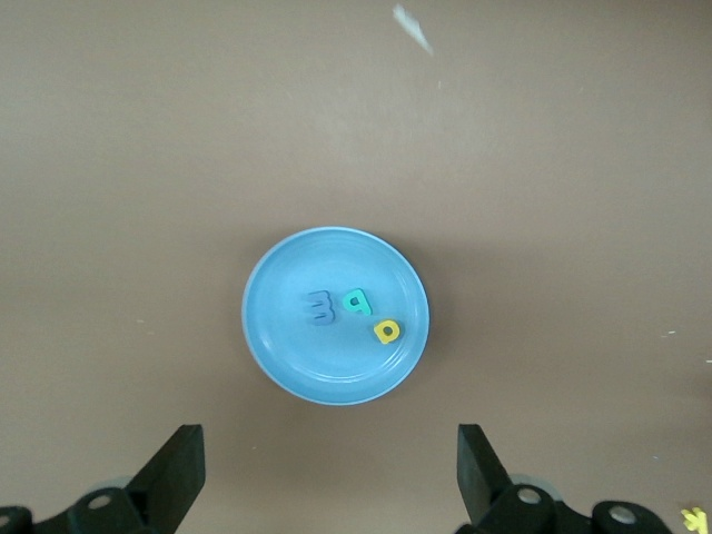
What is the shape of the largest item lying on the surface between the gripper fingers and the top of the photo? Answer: It is round.
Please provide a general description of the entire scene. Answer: A blue plate rests on a plain beige-brown surface, with three small letter-shaped pieces in blue, green and yellow lying on it. Two black gripper fingers are visible along the bottom edge, and a small yellow object appears in the lower right corner. A whitish streak is visible near the top.
I'm wondering how far the point at (562, 142) is from the point at (684, 172). (in mm) Answer: 129 mm
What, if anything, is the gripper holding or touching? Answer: The gripper does not appear to be holding or touching anything, as its fingers are open and apart.
Length of the straight line joining the blue plate located at (278, 334) and the point at (295, 345)? (in mm) Answer: 22 mm
how far away is the point at (660, 37) from the camera in this shot
(in mm) Answer: 410 mm
So how far away from us is the blue plate located at (278, 334) in this picture? (in mm) Answer: 473 mm
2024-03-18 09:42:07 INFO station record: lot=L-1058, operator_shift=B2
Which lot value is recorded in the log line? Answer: L-1058
